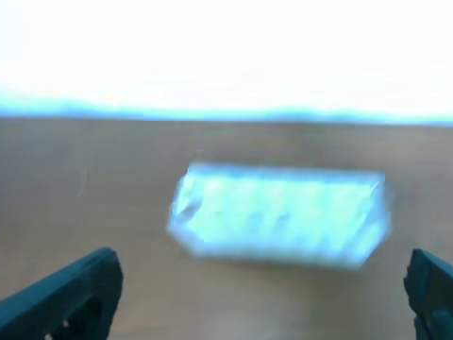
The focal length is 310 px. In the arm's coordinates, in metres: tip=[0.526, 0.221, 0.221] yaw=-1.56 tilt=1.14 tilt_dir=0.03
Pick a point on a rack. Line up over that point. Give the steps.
Rack: at (278, 216)
Spot straight below the gripper: (293, 326)
Gap right in the image ≈ -0.008 m
Gap up in the image ≈ 0.077 m
Image right, in the arm's axes = (cos(yaw), sin(yaw)) = (cos(-1.56), sin(-1.56)) = (0.011, -1.000)
Image up, in the arm's axes = (-sin(yaw), cos(yaw)) = (1.000, 0.011)
Move = gap right · image right + gap up · image up = -0.008 · (0.011, -1.000) + 0.077 · (1.000, 0.011) = (0.077, 0.009) m
Target = tip + move = (0.526, 0.221) + (0.077, 0.009) = (0.603, 0.230) m
Length of the move = √(0.077² + 0.009²) = 0.078 m
Lined up before moving (within 0.02 m)? 0.078 ≥ 0.02, so no
